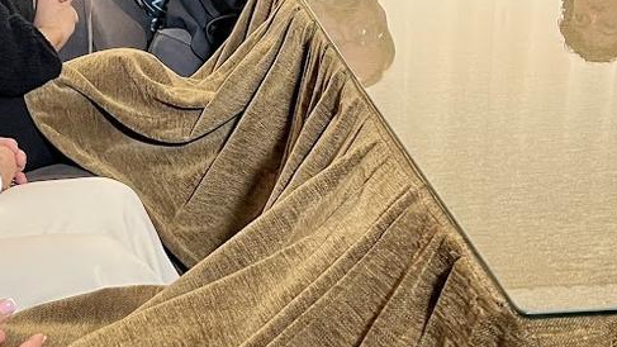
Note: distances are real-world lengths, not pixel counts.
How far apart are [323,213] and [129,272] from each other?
0.34 metres

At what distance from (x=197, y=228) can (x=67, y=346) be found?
64 cm

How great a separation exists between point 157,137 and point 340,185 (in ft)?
2.55

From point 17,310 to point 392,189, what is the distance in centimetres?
50

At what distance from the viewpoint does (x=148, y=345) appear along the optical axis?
3.68ft

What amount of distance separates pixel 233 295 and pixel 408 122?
27 centimetres

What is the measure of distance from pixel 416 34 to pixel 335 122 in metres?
0.28

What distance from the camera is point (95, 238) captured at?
59.3 inches

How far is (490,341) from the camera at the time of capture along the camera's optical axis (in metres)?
0.91

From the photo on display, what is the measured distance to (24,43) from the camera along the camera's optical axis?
1973 mm

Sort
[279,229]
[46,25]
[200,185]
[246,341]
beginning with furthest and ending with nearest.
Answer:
[46,25], [200,185], [279,229], [246,341]

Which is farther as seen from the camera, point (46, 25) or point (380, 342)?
point (46, 25)

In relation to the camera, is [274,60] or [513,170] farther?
[274,60]

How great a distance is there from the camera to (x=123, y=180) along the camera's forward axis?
78.5 inches

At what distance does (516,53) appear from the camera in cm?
155

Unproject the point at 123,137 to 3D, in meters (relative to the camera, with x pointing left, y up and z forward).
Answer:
(0.33, 0.06, 2.03)

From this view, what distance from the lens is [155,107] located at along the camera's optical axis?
2.02 metres

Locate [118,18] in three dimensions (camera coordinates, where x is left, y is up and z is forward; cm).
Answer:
(45, 36, 267)

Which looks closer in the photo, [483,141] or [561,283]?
[561,283]

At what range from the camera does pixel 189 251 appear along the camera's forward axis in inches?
74.2

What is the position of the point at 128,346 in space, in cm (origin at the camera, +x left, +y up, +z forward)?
(17, -17, 112)

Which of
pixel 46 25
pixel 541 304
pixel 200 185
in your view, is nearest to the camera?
pixel 541 304

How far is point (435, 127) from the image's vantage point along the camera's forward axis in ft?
4.06
